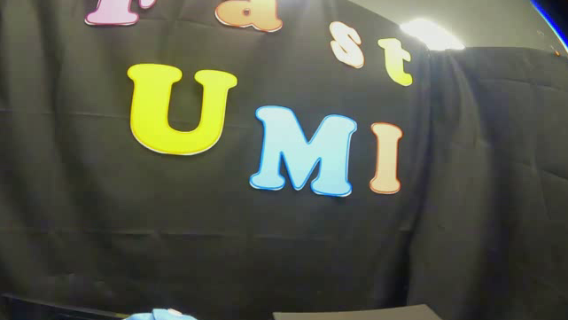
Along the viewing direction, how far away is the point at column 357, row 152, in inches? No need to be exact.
Approximately 41 inches
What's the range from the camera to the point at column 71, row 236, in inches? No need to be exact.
Approximately 25 inches
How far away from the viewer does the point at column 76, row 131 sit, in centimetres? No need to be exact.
Approximately 66 centimetres
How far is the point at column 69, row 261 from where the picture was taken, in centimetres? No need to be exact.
Approximately 63 centimetres
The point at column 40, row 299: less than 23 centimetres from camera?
No
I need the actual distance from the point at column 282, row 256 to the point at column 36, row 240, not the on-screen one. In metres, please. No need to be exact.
Approximately 0.80 metres
